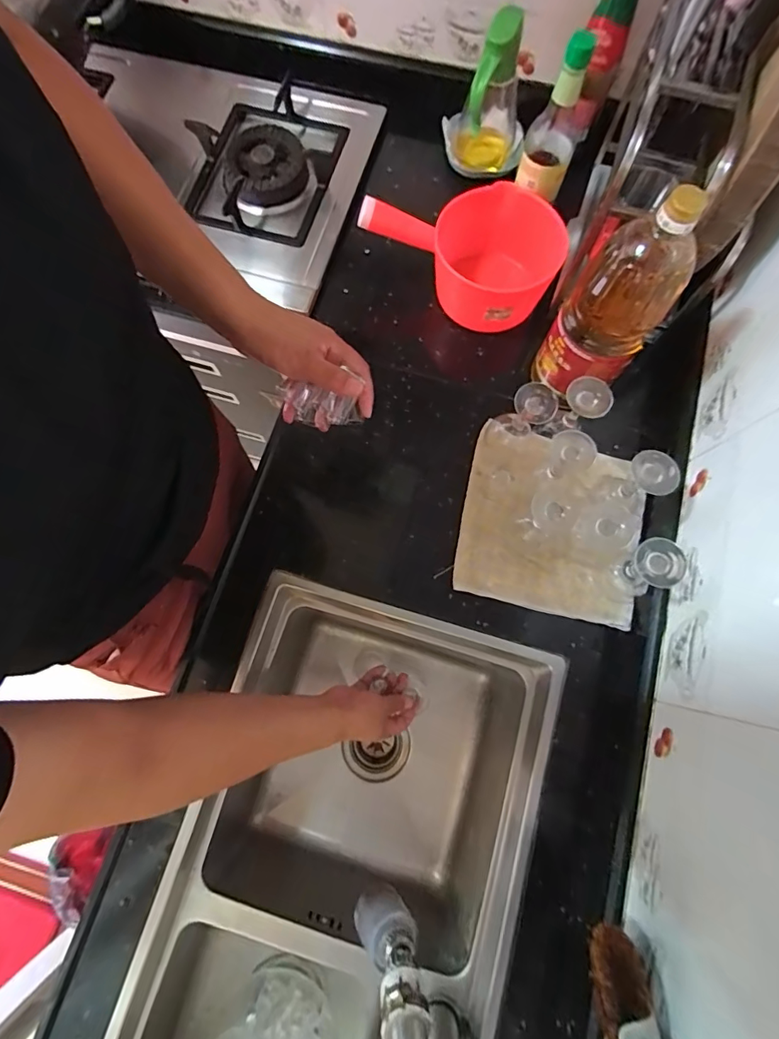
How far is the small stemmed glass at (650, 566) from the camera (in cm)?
51.8
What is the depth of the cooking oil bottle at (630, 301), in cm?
51.8
